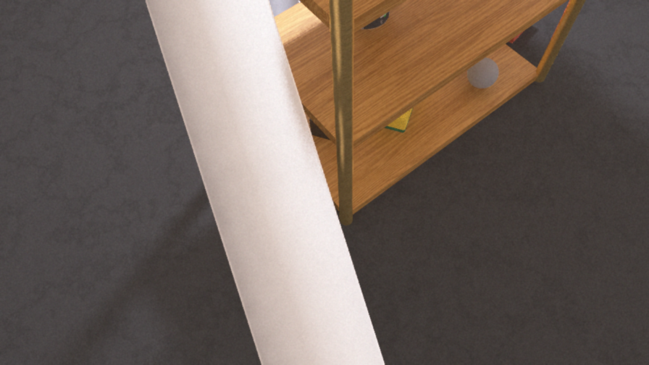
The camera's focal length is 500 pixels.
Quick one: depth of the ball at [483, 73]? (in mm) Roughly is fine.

688 millimeters

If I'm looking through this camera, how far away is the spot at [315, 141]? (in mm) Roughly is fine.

693 millimeters

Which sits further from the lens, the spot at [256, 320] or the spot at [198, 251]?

the spot at [198, 251]

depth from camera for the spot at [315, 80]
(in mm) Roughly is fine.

537 millimeters

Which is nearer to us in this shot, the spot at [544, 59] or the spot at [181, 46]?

the spot at [181, 46]

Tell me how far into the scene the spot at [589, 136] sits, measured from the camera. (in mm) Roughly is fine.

692 millimeters

